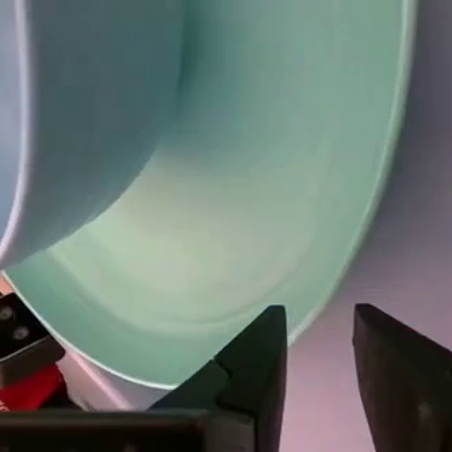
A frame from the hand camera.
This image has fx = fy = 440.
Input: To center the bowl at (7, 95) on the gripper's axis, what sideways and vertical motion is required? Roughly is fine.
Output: 11cm to the left and 5cm up.
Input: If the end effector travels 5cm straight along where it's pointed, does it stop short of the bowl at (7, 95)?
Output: Yes.
